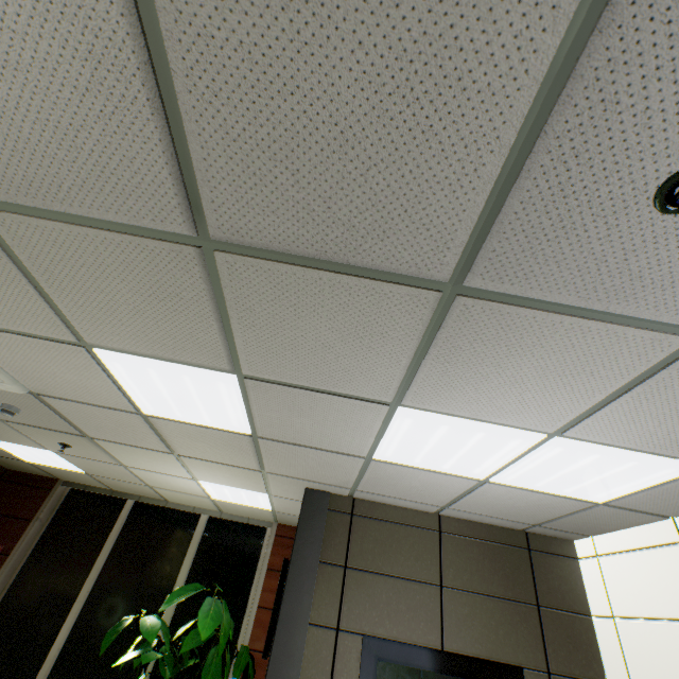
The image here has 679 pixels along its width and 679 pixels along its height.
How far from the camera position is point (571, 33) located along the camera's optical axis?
2.47 feet

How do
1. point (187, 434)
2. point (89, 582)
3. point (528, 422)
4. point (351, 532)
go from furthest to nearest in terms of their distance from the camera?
point (89, 582), point (351, 532), point (187, 434), point (528, 422)

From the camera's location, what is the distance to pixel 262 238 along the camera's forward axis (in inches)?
51.2

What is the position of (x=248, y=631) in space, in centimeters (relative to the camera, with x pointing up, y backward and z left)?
(-442, -514, 137)

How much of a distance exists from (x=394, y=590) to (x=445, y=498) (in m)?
1.07

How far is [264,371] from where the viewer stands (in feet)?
6.79

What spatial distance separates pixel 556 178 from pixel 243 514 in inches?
255

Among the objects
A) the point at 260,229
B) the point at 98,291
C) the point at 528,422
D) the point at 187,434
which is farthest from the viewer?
the point at 187,434

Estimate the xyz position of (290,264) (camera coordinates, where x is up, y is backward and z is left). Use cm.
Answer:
(30, -138, 20)

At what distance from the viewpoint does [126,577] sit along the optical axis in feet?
18.2

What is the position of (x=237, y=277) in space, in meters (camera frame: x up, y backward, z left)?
(0.27, -1.48, 0.45)

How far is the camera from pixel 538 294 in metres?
1.30

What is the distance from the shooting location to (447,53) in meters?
0.80

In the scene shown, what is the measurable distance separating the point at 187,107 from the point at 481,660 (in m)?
4.59

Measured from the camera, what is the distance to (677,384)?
1567 mm

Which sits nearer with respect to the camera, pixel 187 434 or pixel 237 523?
pixel 187 434

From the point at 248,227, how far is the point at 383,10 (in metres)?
0.75

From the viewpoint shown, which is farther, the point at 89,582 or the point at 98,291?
the point at 89,582

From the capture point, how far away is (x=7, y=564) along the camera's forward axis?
210 inches

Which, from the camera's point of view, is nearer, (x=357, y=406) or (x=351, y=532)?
(x=357, y=406)

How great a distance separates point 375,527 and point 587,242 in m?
3.60

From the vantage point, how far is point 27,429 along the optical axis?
12.8ft

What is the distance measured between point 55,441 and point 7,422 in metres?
0.52
